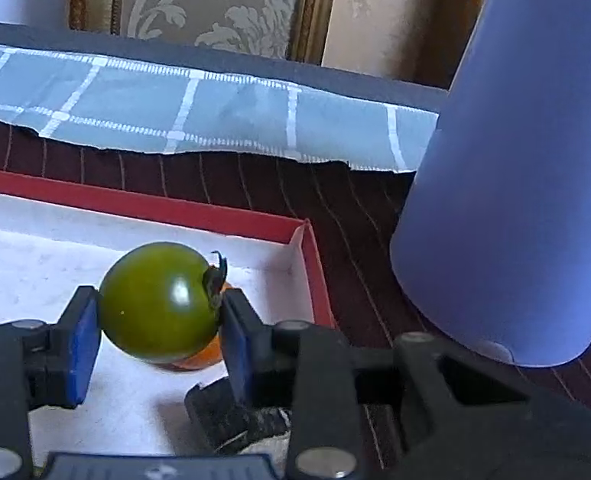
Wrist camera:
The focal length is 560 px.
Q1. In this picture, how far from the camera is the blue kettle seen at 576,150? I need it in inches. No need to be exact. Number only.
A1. 9

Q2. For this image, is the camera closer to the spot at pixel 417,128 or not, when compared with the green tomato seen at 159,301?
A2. no

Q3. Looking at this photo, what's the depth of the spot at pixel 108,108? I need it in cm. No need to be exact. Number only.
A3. 42

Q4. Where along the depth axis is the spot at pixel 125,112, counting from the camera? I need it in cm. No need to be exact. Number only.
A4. 42

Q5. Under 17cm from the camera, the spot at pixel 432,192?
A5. no

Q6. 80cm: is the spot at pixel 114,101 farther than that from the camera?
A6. no

